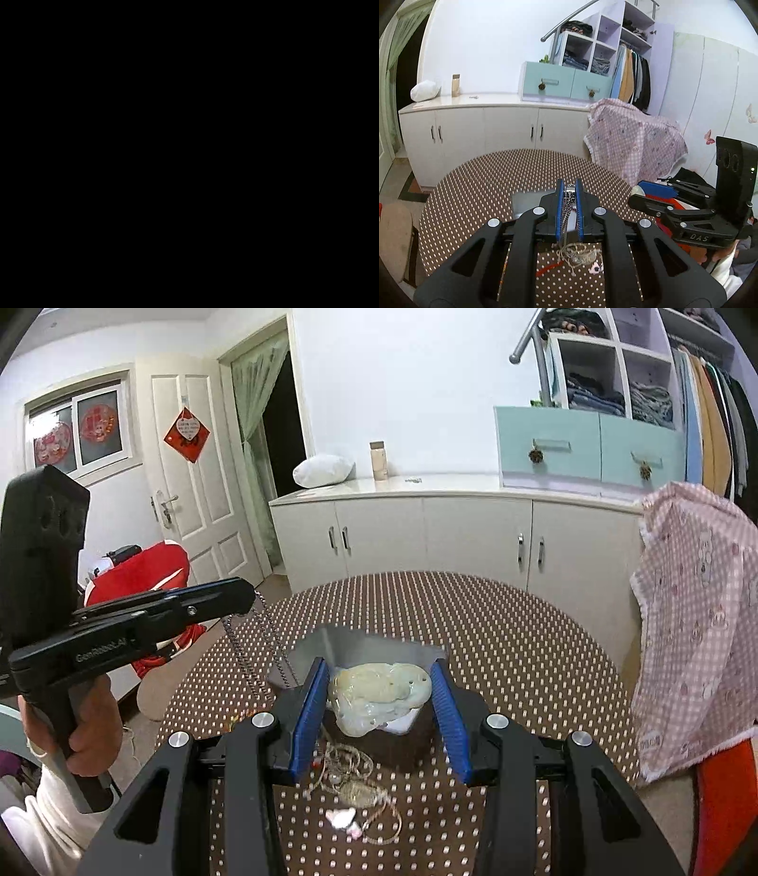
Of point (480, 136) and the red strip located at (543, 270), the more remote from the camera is point (480, 136).
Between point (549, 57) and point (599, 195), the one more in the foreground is point (599, 195).
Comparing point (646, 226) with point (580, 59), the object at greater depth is point (580, 59).
